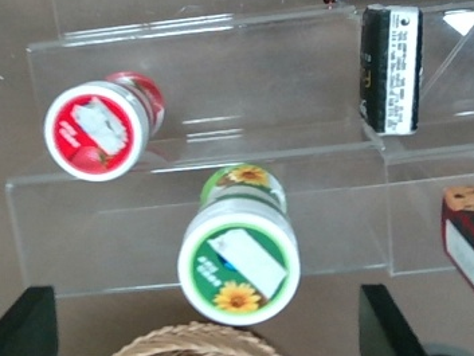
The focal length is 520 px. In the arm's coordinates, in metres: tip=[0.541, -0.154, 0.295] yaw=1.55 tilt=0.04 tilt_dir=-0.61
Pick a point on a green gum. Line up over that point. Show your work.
Green gum: pixel (239, 259)
Spot straight below the gripper: (226, 200)
Offset right in the picture ≈ 0.005 m
Offset up in the picture ≈ -0.023 m
Picture right, in the arm's axes = (cos(yaw), sin(yaw)) = (cos(1.55), sin(1.55)) = (0.021, 1.000)
Picture up, in the arm's axes = (-sin(yaw), cos(yaw)) = (-1.000, 0.021)
Move = offset right × picture right + offset up × picture up = 0.005 × (0.021, 1.000) + (-0.023) × (-1.000, 0.021) = (0.023, 0.005) m
New position = tip + move = (0.541, -0.154) + (0.023, 0.005) = (0.564, -0.149) m
Length of the move = √(0.023² + 0.005²) = 0.024 m
Lined up already (within 0.02 m)? 0.024 ≥ 0.02, so no
